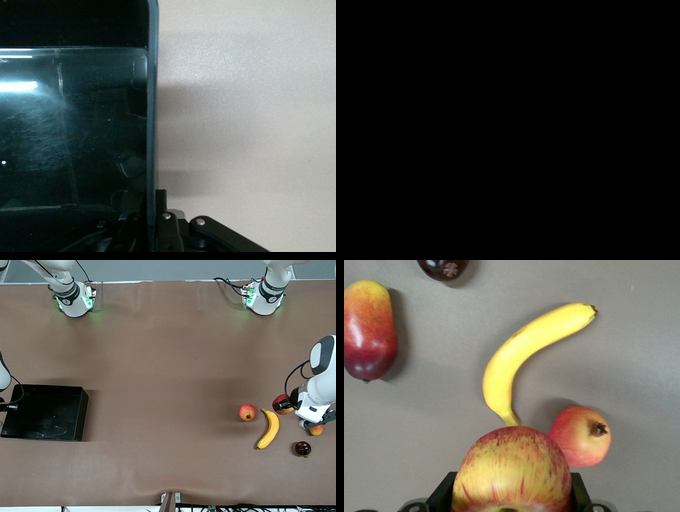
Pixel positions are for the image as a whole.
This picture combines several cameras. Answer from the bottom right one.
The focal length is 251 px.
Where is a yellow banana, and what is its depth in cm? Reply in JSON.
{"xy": [521, 355], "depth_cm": 30.5}
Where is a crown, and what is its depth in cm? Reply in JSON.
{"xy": [598, 429], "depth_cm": 28.4}
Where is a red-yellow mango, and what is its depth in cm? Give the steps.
Location: (364, 329)
Opposite edges: (356, 281), (373, 380)
Apparent size = √((373 - 356)² + (380 - 281)²) = 100 px
Physical size ≈ 11.6 cm
Distance = focal length × physical size / apparent size = 251 × 11.6 / 100 = 29.1 cm
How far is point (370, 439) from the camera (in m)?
0.377
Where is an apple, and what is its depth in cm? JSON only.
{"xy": [511, 487], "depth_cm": 11.7}
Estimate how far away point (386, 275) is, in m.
0.323
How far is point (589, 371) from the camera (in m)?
0.346
